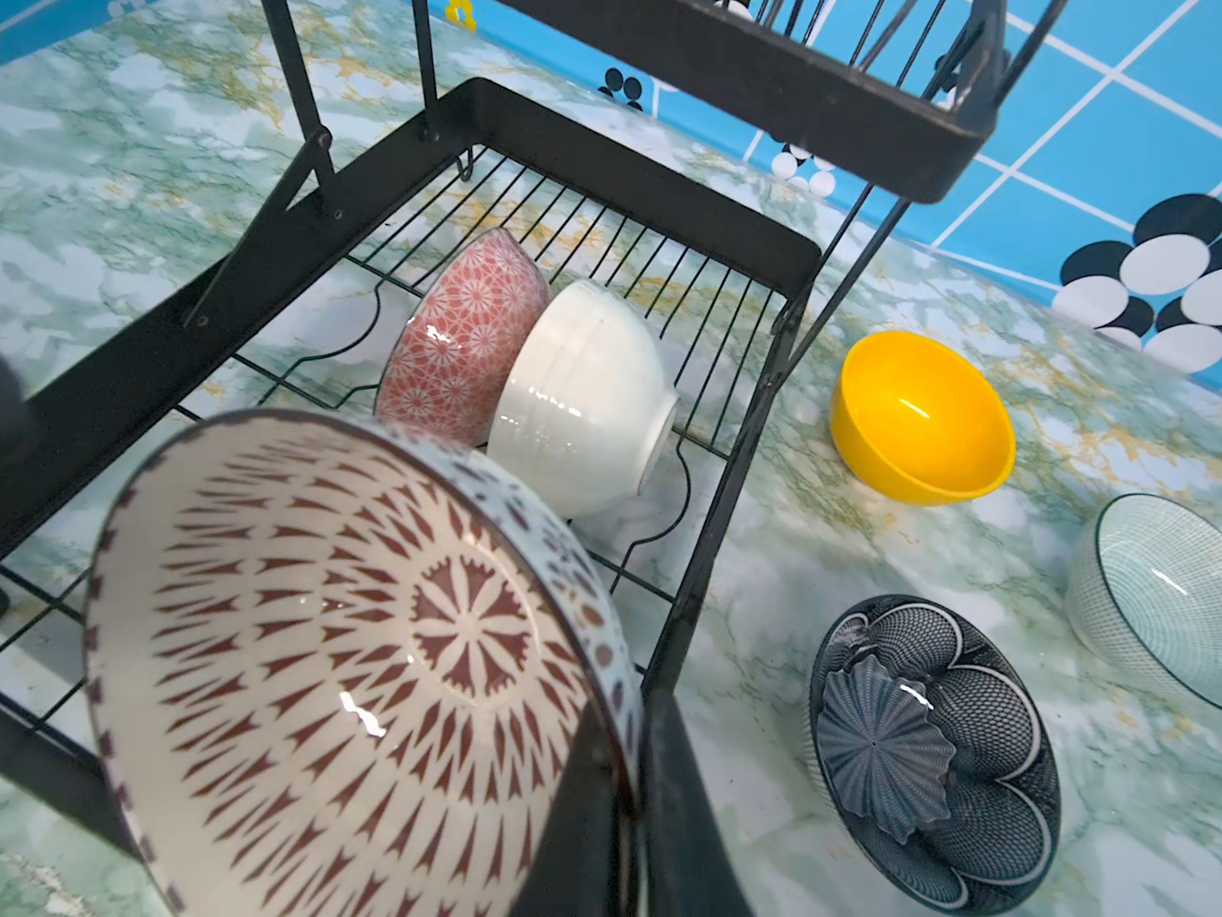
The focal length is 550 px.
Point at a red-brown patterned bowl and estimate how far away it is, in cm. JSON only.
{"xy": [356, 645], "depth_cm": 13.5}
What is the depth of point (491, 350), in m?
0.248
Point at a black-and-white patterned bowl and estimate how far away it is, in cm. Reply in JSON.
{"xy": [934, 764], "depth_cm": 26.7}
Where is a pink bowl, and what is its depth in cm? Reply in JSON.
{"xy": [454, 355], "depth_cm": 24.1}
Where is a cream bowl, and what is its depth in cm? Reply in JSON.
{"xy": [586, 410], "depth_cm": 23.6}
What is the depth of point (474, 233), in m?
0.416
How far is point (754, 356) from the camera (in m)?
0.410
